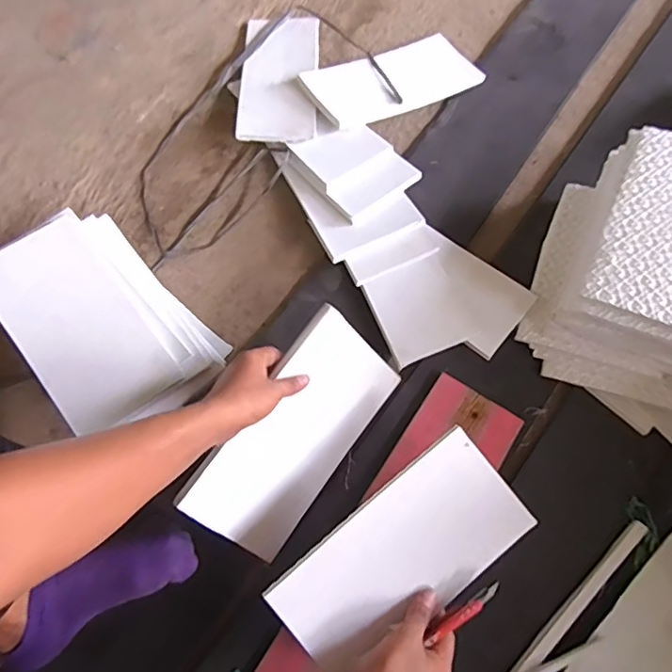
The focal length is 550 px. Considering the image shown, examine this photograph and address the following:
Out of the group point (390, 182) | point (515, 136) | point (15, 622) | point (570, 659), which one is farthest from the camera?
point (515, 136)

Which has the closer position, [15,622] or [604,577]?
[15,622]

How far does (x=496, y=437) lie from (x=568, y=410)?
0.114 meters

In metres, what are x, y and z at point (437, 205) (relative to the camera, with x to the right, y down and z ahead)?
(0.154, -0.199, 0.843)

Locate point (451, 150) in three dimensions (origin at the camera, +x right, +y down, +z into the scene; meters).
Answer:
(0.182, -0.293, 0.871)

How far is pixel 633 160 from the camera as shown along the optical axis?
684 mm

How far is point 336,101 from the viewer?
84.4 cm

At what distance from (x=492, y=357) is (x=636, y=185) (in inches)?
10.60

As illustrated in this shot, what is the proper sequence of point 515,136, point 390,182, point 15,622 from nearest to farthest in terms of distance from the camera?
point 15,622
point 390,182
point 515,136

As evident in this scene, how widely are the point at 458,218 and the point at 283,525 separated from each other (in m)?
0.511

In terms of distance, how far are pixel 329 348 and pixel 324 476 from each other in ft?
0.536

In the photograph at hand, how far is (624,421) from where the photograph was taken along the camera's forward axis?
2.435 ft

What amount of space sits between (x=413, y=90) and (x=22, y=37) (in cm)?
63.5

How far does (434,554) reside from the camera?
592 mm

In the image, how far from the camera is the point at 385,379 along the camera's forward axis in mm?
719

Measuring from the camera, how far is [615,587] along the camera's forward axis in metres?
0.668

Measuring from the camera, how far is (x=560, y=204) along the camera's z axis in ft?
2.675

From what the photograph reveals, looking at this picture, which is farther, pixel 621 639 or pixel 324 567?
pixel 621 639

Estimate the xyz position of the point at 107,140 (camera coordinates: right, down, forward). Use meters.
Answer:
(-0.353, -0.302, 0.855)

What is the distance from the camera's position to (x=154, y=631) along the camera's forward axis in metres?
0.635

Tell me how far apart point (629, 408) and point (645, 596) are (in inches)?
9.01

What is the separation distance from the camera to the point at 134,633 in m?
0.632

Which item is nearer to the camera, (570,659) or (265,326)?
(570,659)
